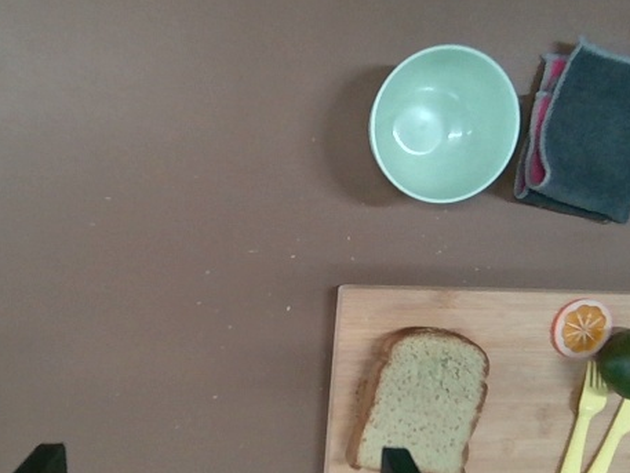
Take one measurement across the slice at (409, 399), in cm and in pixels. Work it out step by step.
True span ≈ 11.3 cm
Edge pixels: (357, 391), (479, 412)
Apparent span = sqrt((479 - 357)^2 + (412 - 391)^2) = 124 px
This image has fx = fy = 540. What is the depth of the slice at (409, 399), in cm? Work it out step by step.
Distance from the camera = focal length * true span / apparent span = 540 * 11.3 / 124 = 49.2 cm
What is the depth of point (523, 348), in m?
0.499
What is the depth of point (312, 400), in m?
0.509
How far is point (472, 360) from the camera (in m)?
0.480
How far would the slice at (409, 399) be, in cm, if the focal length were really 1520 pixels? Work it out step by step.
Distance from the camera = focal length * true span / apparent span = 1520 * 11.3 / 124 = 138.5 cm
